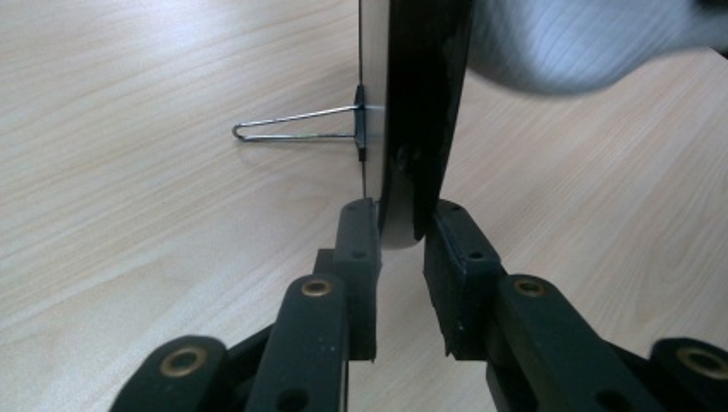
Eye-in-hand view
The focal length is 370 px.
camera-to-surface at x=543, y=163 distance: 25.7 centimetres
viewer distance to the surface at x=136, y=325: 16.2 centimetres
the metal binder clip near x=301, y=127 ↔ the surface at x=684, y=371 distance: 20.8 centimetres
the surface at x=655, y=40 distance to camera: 8.3 centimetres
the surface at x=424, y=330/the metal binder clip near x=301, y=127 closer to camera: The surface at x=424, y=330
